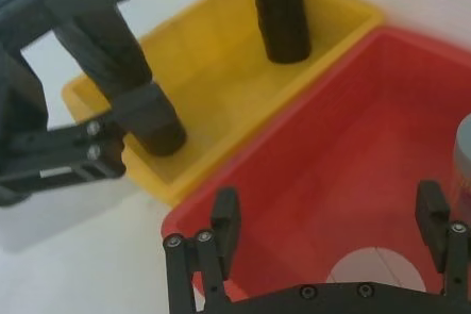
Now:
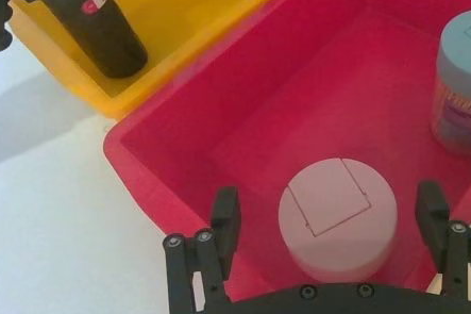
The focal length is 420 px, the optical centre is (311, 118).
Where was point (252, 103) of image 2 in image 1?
[285, 182]
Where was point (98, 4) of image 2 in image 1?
hidden
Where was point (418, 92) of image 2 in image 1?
[435, 171]
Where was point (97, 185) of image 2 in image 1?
[142, 259]
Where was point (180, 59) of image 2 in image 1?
[225, 148]
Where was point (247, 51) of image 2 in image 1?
[283, 139]
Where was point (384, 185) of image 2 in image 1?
[419, 282]
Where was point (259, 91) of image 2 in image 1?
[291, 171]
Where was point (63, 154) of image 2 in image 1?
[110, 228]
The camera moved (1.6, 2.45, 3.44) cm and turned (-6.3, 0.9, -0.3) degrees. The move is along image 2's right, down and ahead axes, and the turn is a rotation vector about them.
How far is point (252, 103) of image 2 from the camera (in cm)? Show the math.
In image 1: (285, 182)
Lens distortion: small
Corrected for the turn = (285, 182) rotated by (6.3, -0.9, 0.3) degrees = (278, 135)
Parallax in y = 135 - 103 = 32 px
Pixels from centre = 135 - 118 = 17 px
Depth = (focal length * move down - pixels from centre * move ahead) / parallax = (420 * 2.45 - 17 * 3.44) / 32 = (1029 - 58.48) / 32 = 970.52 / 32 = 30.3 cm
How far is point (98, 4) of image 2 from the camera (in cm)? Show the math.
In image 1: hidden, so can't triangulate
Depth ≈ 29.3 cm
